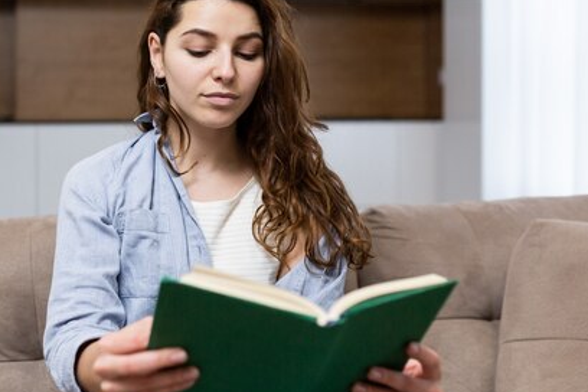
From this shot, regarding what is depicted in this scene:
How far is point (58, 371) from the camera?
1637 mm

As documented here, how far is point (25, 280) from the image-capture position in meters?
2.08

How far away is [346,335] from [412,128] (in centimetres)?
439

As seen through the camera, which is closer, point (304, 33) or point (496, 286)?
point (496, 286)

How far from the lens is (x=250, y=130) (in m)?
2.05

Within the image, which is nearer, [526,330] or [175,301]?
[175,301]

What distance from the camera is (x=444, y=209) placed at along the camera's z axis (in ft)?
7.98

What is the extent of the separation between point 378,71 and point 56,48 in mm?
1669

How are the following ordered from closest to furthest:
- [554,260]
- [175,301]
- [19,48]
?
[175,301] < [554,260] < [19,48]

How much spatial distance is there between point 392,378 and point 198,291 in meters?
0.37

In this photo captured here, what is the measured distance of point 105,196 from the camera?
1853mm

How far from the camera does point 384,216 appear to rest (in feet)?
7.77

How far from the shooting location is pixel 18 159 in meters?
5.30

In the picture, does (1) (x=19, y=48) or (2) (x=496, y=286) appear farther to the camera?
(1) (x=19, y=48)

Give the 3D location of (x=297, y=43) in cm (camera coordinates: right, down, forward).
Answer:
(1, -25, 198)

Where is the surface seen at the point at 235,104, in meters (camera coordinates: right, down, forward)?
(-0.09, -0.15, 1.89)

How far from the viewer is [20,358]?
208cm

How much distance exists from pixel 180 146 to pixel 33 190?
3.50m

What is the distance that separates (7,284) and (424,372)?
83cm

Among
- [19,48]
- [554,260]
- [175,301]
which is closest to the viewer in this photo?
[175,301]

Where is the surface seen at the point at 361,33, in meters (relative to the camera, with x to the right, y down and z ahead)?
(0.35, -0.85, 6.20)

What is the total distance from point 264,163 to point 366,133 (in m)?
3.67

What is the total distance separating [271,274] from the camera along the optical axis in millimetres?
1891
